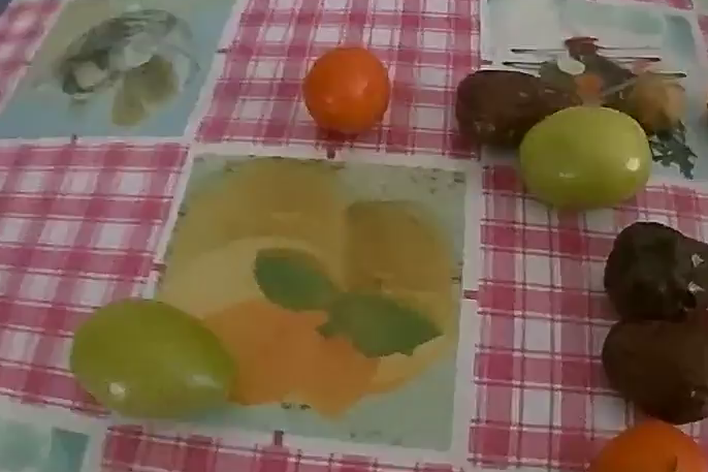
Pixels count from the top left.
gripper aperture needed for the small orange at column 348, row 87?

0.034 m.

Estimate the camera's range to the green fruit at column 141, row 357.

0.187 m.

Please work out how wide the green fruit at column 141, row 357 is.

0.037 m.

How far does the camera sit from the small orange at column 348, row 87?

0.237 m.

